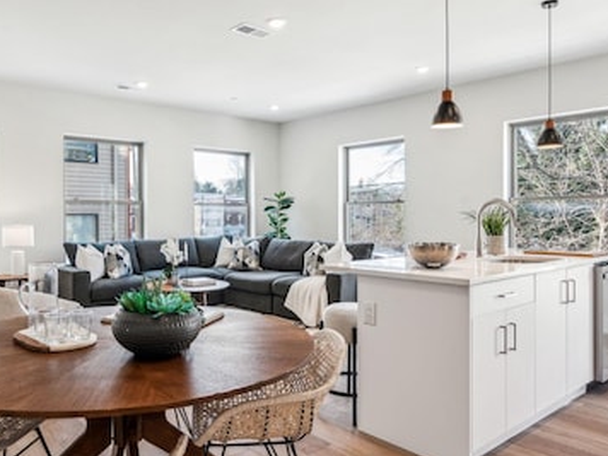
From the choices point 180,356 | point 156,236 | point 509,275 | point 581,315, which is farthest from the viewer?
point 156,236

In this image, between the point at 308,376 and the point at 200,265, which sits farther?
the point at 200,265

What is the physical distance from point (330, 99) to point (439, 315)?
4.76 m

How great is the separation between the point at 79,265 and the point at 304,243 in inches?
97.5

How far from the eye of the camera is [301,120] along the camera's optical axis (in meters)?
8.01

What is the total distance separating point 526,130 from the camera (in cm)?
577

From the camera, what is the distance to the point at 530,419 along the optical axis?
9.65ft

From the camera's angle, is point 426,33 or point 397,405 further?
point 426,33

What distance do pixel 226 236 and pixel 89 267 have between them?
229cm

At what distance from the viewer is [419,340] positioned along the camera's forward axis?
101 inches

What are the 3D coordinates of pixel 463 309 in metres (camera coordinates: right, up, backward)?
(0.69, -0.36, -2.41)

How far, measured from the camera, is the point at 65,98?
6.03m

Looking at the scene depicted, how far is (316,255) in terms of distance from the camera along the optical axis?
575cm

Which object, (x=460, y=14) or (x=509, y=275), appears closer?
(x=509, y=275)

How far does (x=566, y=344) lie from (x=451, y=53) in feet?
9.23

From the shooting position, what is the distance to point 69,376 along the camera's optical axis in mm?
1410

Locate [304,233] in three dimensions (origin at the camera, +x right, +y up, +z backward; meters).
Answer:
(-0.01, -0.08, -7.94)

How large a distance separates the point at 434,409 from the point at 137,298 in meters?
1.56

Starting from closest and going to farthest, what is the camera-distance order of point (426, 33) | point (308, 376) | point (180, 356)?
1. point (180, 356)
2. point (308, 376)
3. point (426, 33)

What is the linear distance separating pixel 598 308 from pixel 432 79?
3196 millimetres

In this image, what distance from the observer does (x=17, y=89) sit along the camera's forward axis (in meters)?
5.67

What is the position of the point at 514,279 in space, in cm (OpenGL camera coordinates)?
(104, -26, -276)

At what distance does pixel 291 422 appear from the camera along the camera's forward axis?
1.74 meters
